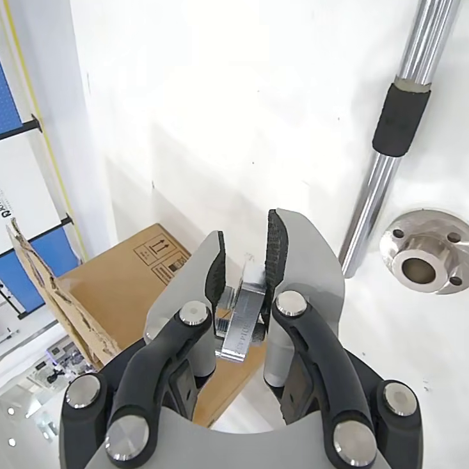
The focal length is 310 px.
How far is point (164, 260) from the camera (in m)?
0.397
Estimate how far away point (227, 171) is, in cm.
27.9
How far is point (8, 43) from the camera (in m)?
2.272
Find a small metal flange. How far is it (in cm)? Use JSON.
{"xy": [432, 253], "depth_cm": 16.4}
